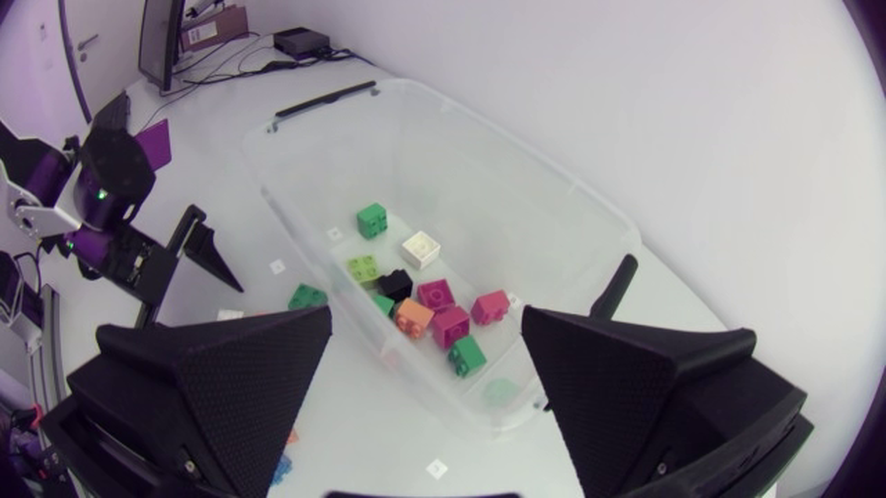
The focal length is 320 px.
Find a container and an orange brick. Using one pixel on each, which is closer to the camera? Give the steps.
Container: at (392, 147), depth ≈ 34.3 cm
Orange brick: at (413, 316), depth ≈ 29.2 cm
Compare the depths: 29.2 < 34.3
Answer: orange brick
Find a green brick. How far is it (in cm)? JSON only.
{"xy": [309, 298], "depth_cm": 30.6}
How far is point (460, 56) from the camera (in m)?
0.57
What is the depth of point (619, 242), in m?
0.20
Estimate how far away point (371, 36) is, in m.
0.73
